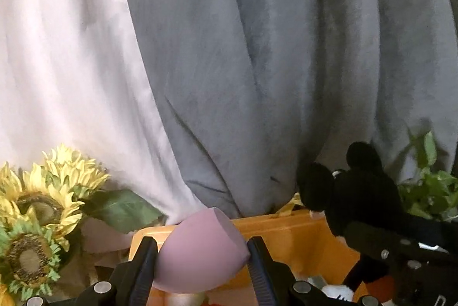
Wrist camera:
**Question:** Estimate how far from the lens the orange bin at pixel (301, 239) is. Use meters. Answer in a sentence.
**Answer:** From the lens, the orange bin at pixel (301, 239) is about 0.329 meters away.

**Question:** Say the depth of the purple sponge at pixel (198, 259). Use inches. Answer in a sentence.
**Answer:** From the lens, the purple sponge at pixel (198, 259) is about 4.0 inches away.

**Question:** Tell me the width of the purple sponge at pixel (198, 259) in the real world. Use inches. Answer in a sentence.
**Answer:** The real-world width of the purple sponge at pixel (198, 259) is close to 1.4 inches.

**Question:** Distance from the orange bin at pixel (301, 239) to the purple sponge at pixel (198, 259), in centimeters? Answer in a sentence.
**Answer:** The orange bin at pixel (301, 239) lies at a distance from the purple sponge at pixel (198, 259) of about 27.7 centimeters.

